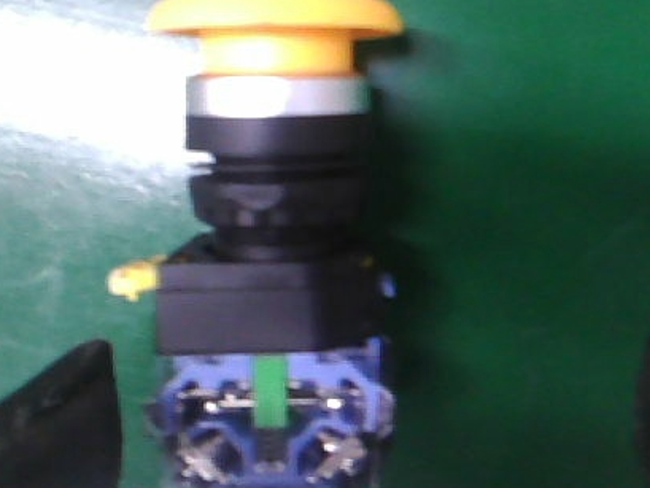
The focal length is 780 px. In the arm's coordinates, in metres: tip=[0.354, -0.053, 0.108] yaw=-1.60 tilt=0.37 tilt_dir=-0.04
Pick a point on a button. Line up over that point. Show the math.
Button: pixel (270, 253)
Where the gripper would land: (399, 399)
Gap right in the picture ≈ -0.018 m
Gap up in the picture ≈ 0.022 m
Picture right, in the arm's axes = (cos(yaw), sin(yaw)) = (cos(-1.60), sin(-1.60)) = (-0.029, -1.000)
Picture up, in the arm's axes = (-sin(yaw), cos(yaw)) = (1.000, -0.029)
Move = gap right × picture right + gap up × picture up = -0.018 × (-0.029, -1.000) + 0.022 × (1.000, -0.029) = (0.023, 0.017) m
New position = tip + move = (0.354, -0.053) + (0.023, 0.017) = (0.377, -0.036) m
Length of the move = √(0.023² + 0.017²) = 0.029 m
Already lined up (within 0.02 m)? 0.029 ≥ 0.02, so no
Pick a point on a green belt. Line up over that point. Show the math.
Green belt: pixel (591, 140)
Where the gripper would land: (399, 399)
Gap right in the picture ≈ 0.037 m
Gap up in the picture ≈ 0.040 m
Picture right, in the arm's axes = (cos(yaw), sin(yaw)) = (cos(-1.60), sin(-1.60)) = (-0.029, -1.000)
Picture up, in the arm's axes = (-sin(yaw), cos(yaw)) = (1.000, -0.029)
Move = gap right × picture right + gap up × picture up = 0.037 × (-0.029, -1.000) + 0.040 × (1.000, -0.029) = (0.039, -0.038) m
New position = tip + move = (0.354, -0.053) + (0.039, -0.038) = (0.393, -0.091) m
Length of the move = √(0.039² + (-0.038)²) = 0.054 m
Already lined up (within 0.02 m)? 0.054 ≥ 0.02, so no
